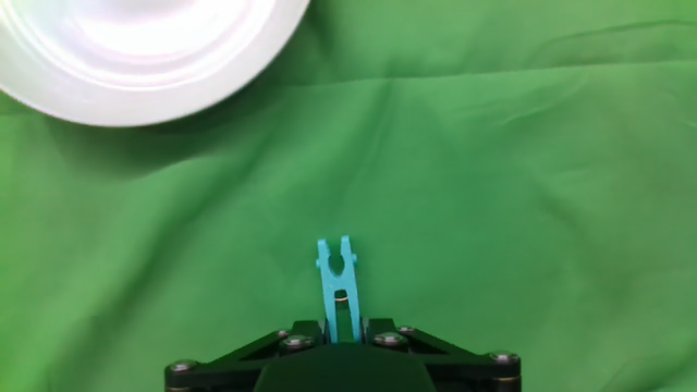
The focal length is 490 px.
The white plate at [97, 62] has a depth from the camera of 10 inches.
